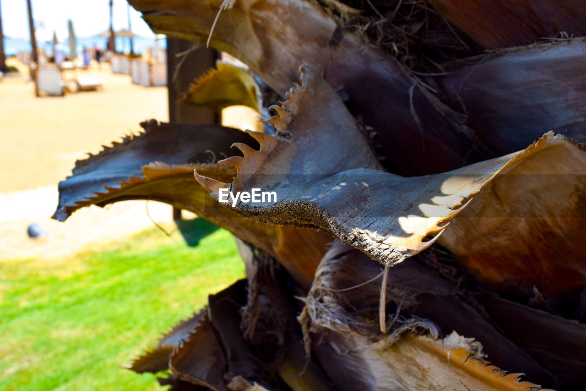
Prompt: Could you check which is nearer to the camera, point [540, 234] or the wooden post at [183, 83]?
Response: point [540, 234]

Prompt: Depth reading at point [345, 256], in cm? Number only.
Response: 129

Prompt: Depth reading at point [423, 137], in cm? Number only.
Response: 126

